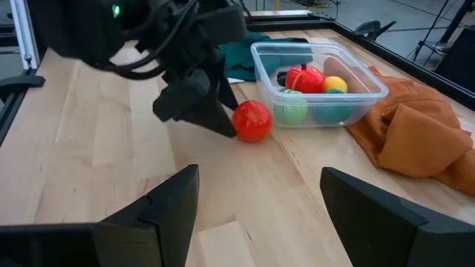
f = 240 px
In the left-right direction, the ball near x=289, y=113 is displaced from the claw by 6.2 cm to the right.
Compared with the jaws, the orange cloth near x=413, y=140 is off to the right.
From the end effector fingertips to the round red toy tomato near x=251, y=118 it is 21.1 cm.
The forward offset of the orange cloth from the gripper's fingertips along the gripper's axis is 17.2 cm.
